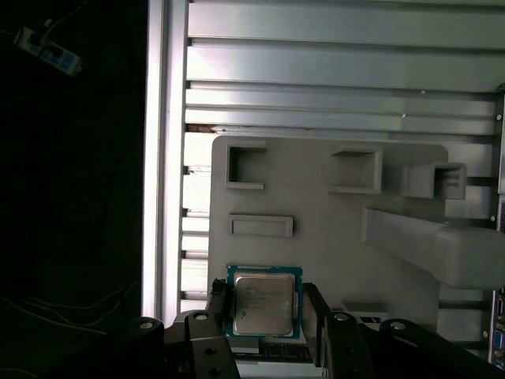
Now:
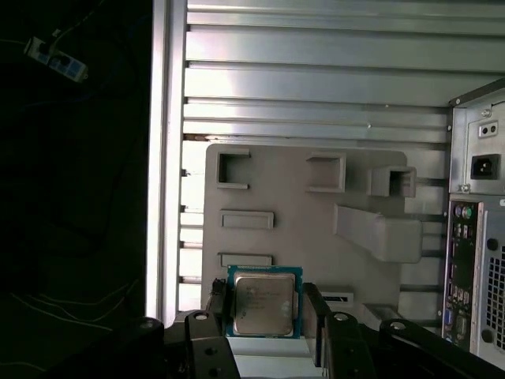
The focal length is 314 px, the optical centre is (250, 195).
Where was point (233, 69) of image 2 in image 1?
[244, 48]
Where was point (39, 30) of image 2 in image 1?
[29, 20]
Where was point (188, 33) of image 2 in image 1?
[191, 5]
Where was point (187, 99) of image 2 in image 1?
[189, 83]
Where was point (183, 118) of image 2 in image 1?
[185, 106]
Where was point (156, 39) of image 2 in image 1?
[153, 12]
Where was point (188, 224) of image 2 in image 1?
[192, 230]
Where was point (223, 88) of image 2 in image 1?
[232, 71]
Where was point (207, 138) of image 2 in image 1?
[214, 129]
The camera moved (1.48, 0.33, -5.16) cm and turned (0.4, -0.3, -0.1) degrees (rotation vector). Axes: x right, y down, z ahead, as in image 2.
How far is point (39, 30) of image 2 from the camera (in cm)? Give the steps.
Same point in image 1: (29, 20)
Lens distortion: small
Corrected for the turn = (29, 20) rotated by (-0.4, 0.3, 0.1) degrees = (33, 23)
Shift in y = 23 - 30 = -7 px, too small to triangulate
Depth by eye ~ 116.7 cm
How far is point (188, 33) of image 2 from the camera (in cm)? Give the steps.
Same point in image 1: (191, 5)
Lens distortion: small
Corrected for the turn = (191, 5) rotated by (-0.4, 0.3, 0.1) degrees = (193, 8)
Shift in y = 8 - 33 = -25 px
Pixels from centre = 8 - 195 = -187 px
Depth = (focal length * move down - pixels from centre * move ahead) / shift = (314 * 0.33 - (-187) * (-5.16)) / (-25) = (103.62 - 964.92) / (-25) = -861.3 / (-25) = 34.5 cm
